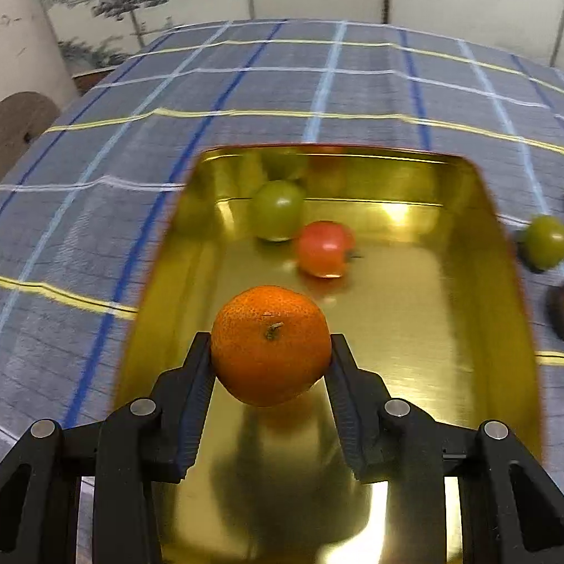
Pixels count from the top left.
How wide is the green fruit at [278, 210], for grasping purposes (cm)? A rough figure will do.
3 centimeters wide.

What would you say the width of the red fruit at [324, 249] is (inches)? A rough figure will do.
Around 1 inch across.

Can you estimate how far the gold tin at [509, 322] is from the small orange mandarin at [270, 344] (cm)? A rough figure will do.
~13 centimeters

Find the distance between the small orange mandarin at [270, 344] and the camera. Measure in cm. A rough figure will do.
Depth: 10 centimeters.

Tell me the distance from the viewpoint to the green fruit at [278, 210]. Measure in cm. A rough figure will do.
I'd estimate 20 centimeters.

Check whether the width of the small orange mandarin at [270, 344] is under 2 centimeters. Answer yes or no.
no

